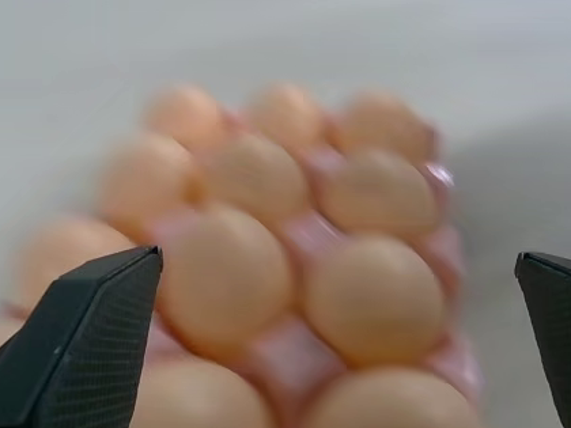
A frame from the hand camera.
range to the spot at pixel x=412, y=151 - 21.5 cm
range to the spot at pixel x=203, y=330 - 15.3 cm
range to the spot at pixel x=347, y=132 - 22.4 cm
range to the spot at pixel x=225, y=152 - 20.7 cm
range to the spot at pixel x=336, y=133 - 22.5 cm
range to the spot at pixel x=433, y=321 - 15.2 cm
